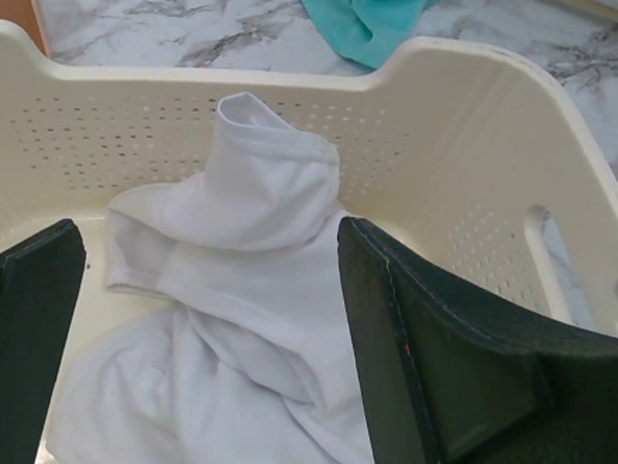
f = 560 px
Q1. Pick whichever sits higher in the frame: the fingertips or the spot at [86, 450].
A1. The fingertips

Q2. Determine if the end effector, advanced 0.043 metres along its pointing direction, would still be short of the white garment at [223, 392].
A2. No

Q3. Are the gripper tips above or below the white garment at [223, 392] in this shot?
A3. Above

